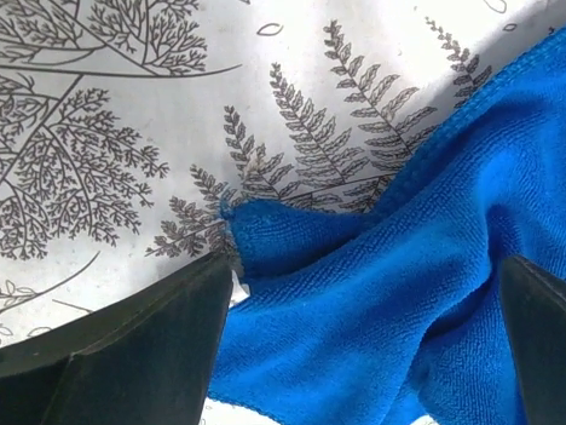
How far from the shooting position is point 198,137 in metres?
0.15

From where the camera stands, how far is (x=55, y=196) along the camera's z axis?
0.16 meters

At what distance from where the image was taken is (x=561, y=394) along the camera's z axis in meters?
0.09

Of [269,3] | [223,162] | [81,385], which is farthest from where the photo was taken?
[223,162]

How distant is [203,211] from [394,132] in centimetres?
6.4

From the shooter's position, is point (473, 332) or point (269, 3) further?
point (473, 332)

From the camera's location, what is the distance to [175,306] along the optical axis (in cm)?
11.3

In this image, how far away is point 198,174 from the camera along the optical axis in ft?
0.53

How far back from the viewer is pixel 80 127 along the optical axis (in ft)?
0.49

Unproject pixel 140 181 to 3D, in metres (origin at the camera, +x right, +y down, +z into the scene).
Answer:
(-0.040, -0.009, 0.159)

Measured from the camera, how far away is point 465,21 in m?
0.15

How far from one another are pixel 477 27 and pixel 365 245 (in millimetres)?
74

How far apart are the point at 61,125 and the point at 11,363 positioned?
0.08 meters

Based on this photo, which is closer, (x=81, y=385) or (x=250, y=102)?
(x=81, y=385)

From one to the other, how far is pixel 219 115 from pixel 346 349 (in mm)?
91

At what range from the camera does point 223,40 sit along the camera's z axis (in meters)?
0.14

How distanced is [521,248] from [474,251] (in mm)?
28

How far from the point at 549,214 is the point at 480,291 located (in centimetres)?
3.6

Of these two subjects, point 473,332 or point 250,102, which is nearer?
point 250,102

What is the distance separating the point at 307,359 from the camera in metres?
0.19

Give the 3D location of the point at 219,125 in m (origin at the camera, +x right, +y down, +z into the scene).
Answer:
(-0.017, -0.025, 0.153)

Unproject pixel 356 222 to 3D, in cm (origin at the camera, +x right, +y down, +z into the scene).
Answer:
(2.4, 0.3, 16.8)

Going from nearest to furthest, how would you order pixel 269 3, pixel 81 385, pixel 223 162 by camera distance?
pixel 81 385
pixel 269 3
pixel 223 162
